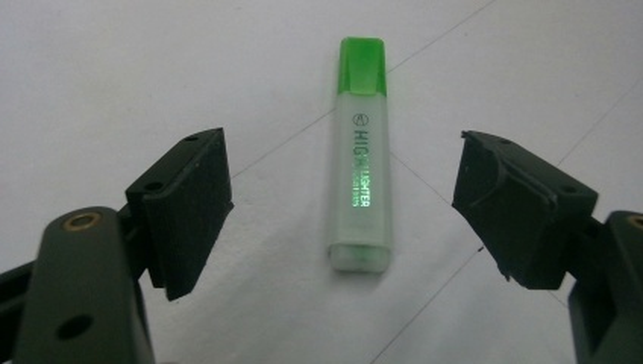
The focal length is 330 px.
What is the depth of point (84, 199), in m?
0.14
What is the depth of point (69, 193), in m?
0.15
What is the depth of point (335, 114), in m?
0.17
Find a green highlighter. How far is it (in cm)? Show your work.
Location: (361, 160)
Opposite edges: (332, 154), (388, 154)
Span in pixels = 388 - 332 = 56 px
Actual span ~ 2.4 cm
Distance = focal length * actual span / span in pixels = 330 * 2.4 / 56 = 14.1 cm
